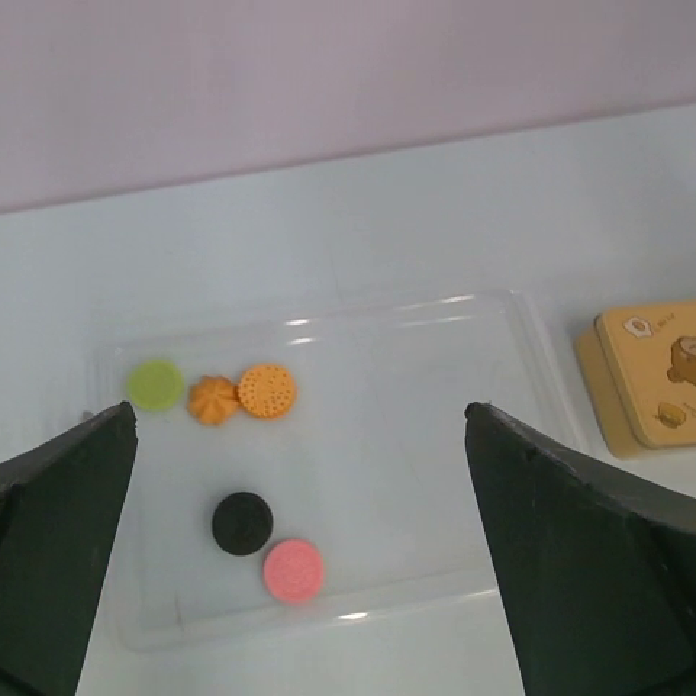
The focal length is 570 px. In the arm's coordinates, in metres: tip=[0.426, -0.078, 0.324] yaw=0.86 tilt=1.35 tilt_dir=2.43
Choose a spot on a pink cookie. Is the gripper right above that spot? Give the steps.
Pink cookie: at (295, 572)
Where the gripper would land: (297, 560)
Gap right in the image ~ -0.002 m
Gap up in the image ~ -0.008 m
Image right, in the arm's axes = (cos(yaw), sin(yaw)) = (cos(0.86), sin(0.86)) = (0.652, 0.758)
Image up, in the arm's axes = (-sin(yaw), cos(yaw)) = (-0.758, 0.652)
Move = gap right * image right + gap up * image up = -0.002 * (0.652, 0.758) + (-0.008) * (-0.758, 0.652) = (0.005, -0.007) m
Target = tip + move = (0.426, -0.078) + (0.005, -0.007) = (0.431, -0.085) m
Length of the move = sqrt(0.005**2 + (-0.007)**2) = 0.009 m
Lined up (within 0.02 m)? 0.009 < 0.02, so yes
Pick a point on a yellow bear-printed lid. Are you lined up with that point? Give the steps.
Yellow bear-printed lid: at (685, 361)
Where the gripper would land: (297, 560)
Gap right in the image ~ 0.306 m
Gap up in the image ~ 0.141 m
Image right, in the arm's axes = (cos(yaw), sin(yaw)) = (cos(0.86), sin(0.86)) = (0.652, 0.758)
Image up, in the arm's axes = (-sin(yaw), cos(yaw)) = (-0.758, 0.652)
Move = gap right * image right + gap up * image up = 0.306 * (0.652, 0.758) + 0.141 * (-0.758, 0.652) = (0.093, 0.324) m
Target = tip + move = (0.426, -0.078) + (0.093, 0.324) = (0.519, 0.246) m
Length of the move = sqrt(0.093**2 + 0.324**2) = 0.337 m
Lined up (within 0.02 m)? 0.337 >= 0.02, so no
